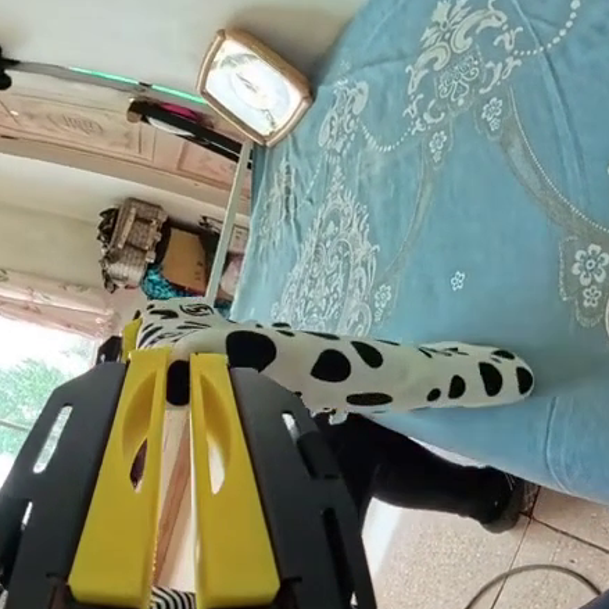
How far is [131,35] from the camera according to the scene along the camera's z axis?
1.258 m

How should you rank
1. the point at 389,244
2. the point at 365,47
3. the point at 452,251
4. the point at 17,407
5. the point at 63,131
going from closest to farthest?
the point at 452,251
the point at 389,244
the point at 365,47
the point at 63,131
the point at 17,407

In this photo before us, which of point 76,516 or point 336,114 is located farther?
point 336,114

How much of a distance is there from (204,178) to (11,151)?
4.869 ft

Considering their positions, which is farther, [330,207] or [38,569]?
[330,207]

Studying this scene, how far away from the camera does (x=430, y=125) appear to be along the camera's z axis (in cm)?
68.4

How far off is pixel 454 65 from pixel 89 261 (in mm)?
3748

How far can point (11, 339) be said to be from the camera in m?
3.347

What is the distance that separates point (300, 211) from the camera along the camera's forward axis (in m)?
1.210

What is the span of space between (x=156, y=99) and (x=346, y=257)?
4.593ft

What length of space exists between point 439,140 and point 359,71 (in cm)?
51.7

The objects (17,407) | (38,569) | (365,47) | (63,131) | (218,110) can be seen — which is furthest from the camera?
(17,407)

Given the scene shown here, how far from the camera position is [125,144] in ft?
7.419

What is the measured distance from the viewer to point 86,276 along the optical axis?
11.484 feet

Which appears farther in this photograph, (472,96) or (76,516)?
(472,96)

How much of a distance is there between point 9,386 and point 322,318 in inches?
161.36

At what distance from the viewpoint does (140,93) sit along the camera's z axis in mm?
1614

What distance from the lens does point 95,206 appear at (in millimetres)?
3196

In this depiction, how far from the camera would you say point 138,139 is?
2160 millimetres

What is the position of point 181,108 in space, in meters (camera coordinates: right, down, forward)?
(-0.523, -0.949, 1.702)

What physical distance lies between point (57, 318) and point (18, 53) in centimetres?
274.4

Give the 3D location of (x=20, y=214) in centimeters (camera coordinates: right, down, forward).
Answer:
(-282.1, -105.8, 326.0)

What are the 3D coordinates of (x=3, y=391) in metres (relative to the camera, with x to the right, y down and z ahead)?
(-3.230, 0.888, 3.287)
